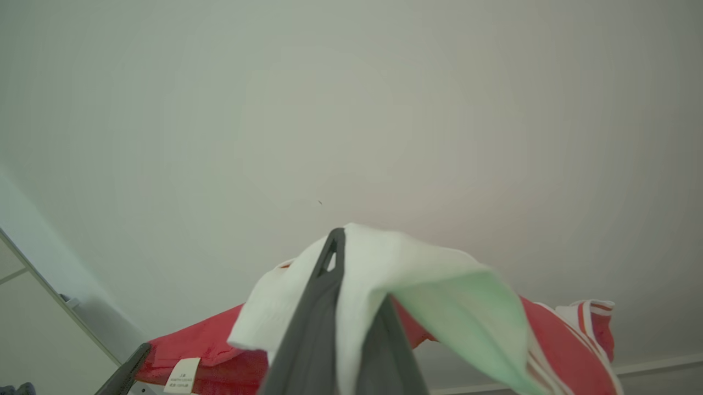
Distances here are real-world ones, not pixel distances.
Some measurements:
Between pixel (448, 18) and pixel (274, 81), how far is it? About 235 millimeters.
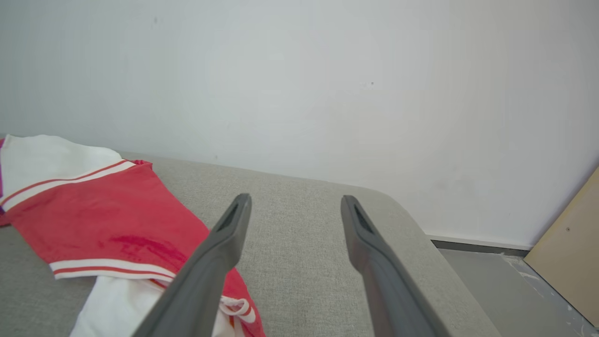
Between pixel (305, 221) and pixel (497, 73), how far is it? About 653 millimeters.
